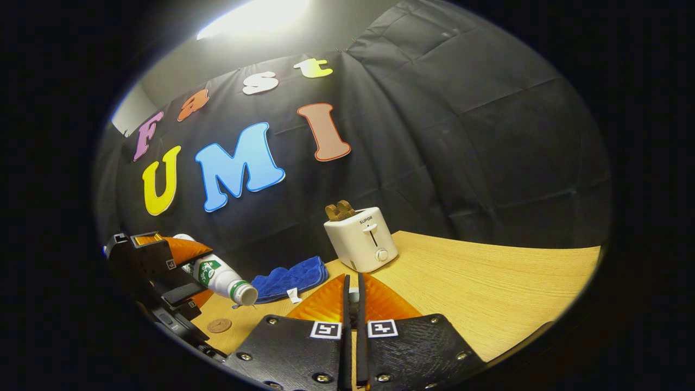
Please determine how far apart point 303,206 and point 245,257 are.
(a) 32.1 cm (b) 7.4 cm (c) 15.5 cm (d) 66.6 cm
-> a
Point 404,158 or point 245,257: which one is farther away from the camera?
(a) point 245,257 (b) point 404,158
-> b
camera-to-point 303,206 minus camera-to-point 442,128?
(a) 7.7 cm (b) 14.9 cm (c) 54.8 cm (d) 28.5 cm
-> b
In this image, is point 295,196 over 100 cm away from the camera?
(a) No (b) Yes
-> a
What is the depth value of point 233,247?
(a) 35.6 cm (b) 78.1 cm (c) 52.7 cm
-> c
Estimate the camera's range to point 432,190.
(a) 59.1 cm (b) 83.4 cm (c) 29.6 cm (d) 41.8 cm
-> a
